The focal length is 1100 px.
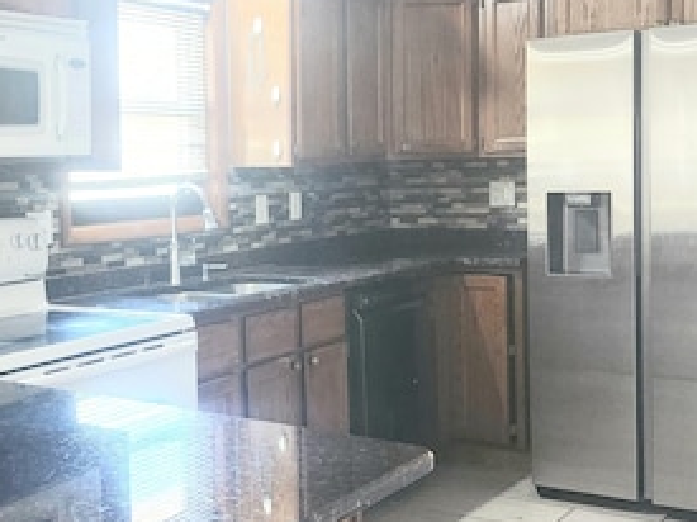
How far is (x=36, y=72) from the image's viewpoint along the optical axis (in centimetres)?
297

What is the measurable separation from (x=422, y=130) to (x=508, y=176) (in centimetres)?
52

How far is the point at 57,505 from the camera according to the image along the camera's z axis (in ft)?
4.58

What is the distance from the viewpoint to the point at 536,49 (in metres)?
4.29

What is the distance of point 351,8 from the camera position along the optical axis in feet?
15.3

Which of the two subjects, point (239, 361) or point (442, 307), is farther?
point (442, 307)

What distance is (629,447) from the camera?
427 cm

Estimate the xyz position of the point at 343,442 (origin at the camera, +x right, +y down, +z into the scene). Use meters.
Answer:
(-0.01, 0.28, 1.73)

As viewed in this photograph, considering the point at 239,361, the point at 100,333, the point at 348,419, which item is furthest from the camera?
the point at 348,419

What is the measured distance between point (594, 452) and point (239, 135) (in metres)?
1.81

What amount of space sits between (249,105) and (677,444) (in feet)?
6.62

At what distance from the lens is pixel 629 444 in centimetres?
427

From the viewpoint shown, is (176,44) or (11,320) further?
(176,44)

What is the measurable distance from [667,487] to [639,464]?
4.7 inches

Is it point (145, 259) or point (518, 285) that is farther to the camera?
point (518, 285)

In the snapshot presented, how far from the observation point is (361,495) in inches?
57.7

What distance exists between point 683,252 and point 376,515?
1463 millimetres

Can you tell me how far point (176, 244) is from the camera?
158 inches

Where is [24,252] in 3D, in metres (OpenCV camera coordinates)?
(-0.98, -0.03, 3.20)

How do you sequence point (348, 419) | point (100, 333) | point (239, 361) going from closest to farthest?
point (100, 333) → point (239, 361) → point (348, 419)

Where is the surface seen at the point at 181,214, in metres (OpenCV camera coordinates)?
(-0.64, -0.18, 4.13)

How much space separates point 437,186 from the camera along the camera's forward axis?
540cm

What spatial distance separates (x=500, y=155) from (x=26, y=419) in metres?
3.44
